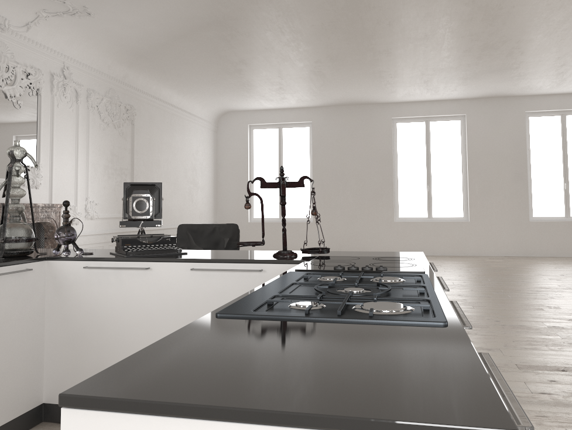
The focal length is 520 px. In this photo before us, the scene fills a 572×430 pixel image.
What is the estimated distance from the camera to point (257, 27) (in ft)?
24.5

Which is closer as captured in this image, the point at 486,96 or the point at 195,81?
the point at 195,81

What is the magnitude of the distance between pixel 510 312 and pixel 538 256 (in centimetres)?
739

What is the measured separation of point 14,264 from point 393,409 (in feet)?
8.21

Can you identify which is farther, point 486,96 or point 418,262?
point 486,96

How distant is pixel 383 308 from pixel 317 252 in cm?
151

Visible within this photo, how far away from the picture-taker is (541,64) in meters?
9.56

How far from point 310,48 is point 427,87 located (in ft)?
12.8

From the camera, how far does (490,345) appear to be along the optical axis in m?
4.38

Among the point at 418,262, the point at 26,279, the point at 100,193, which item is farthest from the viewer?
the point at 100,193

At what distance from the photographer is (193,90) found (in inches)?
445

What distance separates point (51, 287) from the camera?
286cm

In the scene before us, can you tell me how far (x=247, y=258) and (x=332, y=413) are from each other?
2018 mm

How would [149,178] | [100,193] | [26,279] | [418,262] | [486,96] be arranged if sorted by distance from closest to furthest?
1. [418,262]
2. [26,279]
3. [100,193]
4. [149,178]
5. [486,96]

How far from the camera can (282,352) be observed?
91 centimetres

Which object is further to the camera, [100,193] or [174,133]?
[174,133]

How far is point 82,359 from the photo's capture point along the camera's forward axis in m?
2.82

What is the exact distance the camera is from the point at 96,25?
7.28 meters

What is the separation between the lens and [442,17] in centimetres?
712

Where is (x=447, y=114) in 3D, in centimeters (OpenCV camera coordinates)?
(399, -248, 1271)

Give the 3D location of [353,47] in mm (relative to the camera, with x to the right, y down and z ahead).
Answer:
(1121, -2775, 8447)

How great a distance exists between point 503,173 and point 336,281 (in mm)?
11875

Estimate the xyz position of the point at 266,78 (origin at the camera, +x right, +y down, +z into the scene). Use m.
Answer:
(-0.39, -2.78, 10.38)
